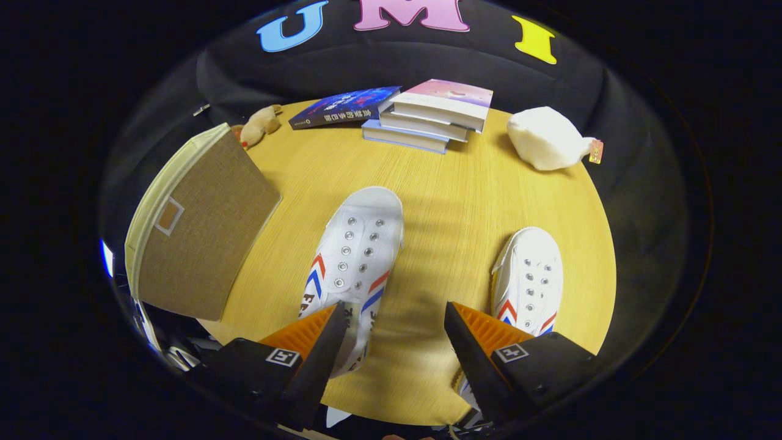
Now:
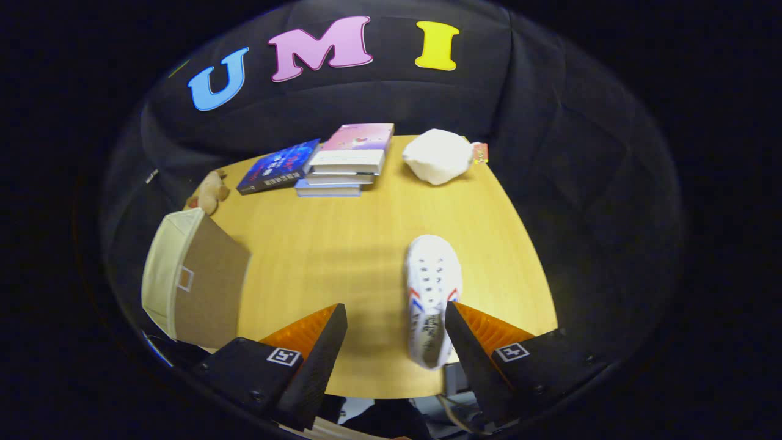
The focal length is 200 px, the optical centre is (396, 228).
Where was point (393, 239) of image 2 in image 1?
[483, 218]
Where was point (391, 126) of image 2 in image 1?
[490, 92]
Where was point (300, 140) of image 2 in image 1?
[377, 86]
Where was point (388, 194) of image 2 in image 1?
[481, 162]
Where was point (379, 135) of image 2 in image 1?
[479, 95]
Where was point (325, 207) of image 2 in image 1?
[396, 157]
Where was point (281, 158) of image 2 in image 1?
[350, 97]
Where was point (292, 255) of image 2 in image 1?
[335, 208]
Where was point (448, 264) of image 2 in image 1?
[553, 276]
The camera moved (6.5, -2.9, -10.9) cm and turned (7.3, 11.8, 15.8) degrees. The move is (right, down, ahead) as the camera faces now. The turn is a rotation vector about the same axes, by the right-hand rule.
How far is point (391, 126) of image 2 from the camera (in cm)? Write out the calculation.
Same point in image 1: (490, 92)
Lens distortion: too large to triangulate
Depth by eye ≈ 52.6 cm
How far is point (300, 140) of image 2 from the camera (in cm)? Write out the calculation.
Same point in image 1: (377, 86)
Lens distortion: too large to triangulate
Depth by eye ≈ 68.7 cm
